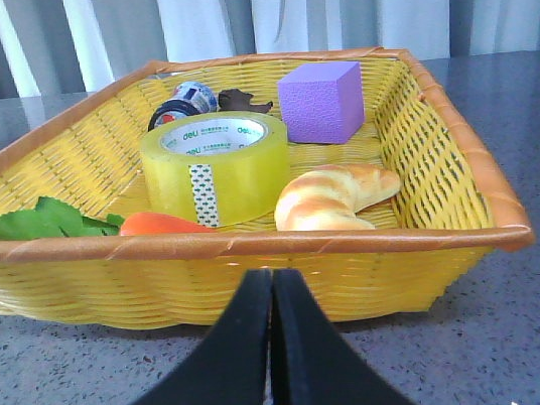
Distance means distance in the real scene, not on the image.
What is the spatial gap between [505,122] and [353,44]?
0.31 metres

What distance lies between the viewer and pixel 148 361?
0.820 feet

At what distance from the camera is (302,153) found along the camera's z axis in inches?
17.50

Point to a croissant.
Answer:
(332,196)

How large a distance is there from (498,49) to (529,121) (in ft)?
0.91

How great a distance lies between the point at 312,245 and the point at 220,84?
38.3cm

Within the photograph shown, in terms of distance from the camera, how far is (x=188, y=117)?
41.0 cm

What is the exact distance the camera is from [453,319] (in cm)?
25.4

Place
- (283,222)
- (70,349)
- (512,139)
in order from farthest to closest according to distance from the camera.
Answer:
(512,139) → (283,222) → (70,349)

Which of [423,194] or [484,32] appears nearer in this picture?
[423,194]

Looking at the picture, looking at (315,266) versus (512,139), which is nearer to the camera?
(315,266)

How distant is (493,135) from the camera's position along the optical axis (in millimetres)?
450

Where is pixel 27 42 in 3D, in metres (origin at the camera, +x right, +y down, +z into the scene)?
(-0.349, -0.230, 0.713)

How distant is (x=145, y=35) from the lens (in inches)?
28.66

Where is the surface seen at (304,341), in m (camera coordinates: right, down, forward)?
(0.006, 0.022, 0.081)

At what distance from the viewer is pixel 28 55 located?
0.72 meters

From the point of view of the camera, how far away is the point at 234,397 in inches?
2.59

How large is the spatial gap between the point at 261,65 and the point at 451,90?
0.22 m
